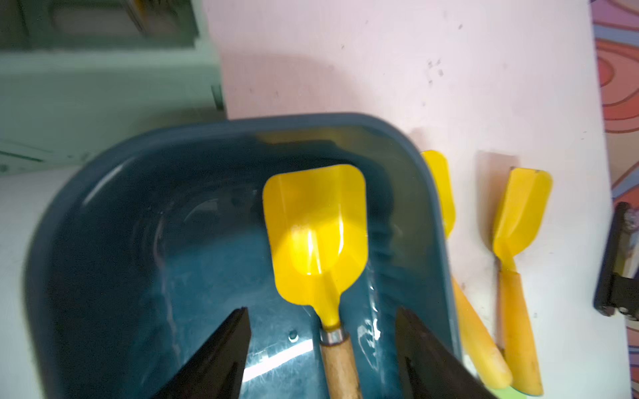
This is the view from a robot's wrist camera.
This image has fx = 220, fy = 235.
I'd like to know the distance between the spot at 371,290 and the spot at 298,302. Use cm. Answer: Around 6.3 cm, point to point.
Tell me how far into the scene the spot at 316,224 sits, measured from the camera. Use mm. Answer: Close to 144 mm.
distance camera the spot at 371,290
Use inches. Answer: Roughly 6.9 in.
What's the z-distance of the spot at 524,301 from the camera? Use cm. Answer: The depth is 22.2 cm.
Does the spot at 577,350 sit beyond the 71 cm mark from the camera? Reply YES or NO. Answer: NO
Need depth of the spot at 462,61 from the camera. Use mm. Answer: About 221 mm from the camera.
